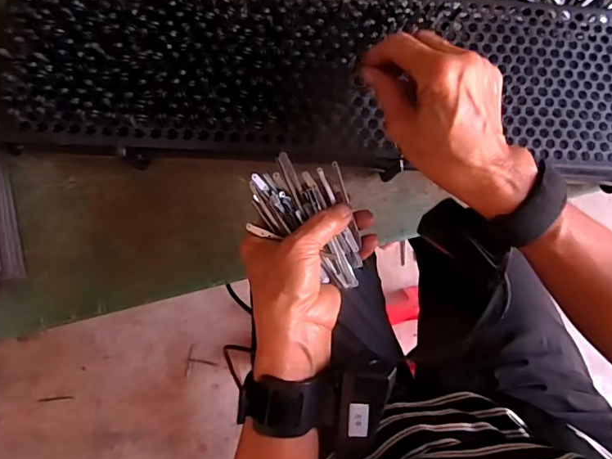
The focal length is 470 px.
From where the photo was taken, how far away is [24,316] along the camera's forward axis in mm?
411

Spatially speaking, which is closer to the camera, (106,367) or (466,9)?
(466,9)

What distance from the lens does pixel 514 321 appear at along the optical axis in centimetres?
46.3

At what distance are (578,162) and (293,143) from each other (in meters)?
0.23

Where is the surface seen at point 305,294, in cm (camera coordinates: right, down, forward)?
(0.1, 4.2, 30.7)

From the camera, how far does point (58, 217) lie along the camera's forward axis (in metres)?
0.43

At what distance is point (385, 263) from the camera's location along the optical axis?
1030 millimetres

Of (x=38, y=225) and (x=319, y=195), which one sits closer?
(x=319, y=195)

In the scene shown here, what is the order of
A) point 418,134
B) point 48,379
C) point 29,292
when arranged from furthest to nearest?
1. point 48,379
2. point 29,292
3. point 418,134

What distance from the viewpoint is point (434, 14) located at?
369 mm

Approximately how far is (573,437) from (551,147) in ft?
0.79

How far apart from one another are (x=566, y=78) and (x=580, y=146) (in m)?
0.06

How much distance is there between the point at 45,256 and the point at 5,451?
30.09 inches

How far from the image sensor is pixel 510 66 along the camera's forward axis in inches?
14.69

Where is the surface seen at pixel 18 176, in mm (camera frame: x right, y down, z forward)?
(-248, -47, 429)

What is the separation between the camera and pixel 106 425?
97.2cm

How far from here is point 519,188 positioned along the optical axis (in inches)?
11.32

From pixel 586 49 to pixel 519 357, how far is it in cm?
29.0

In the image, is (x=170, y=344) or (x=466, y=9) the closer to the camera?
(x=466, y=9)

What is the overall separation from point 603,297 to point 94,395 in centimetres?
96.4

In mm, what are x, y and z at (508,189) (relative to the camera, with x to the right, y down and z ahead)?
(128, -25, 286)

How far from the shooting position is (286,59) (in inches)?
14.16

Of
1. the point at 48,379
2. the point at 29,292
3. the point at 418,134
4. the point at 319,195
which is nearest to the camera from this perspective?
the point at 418,134
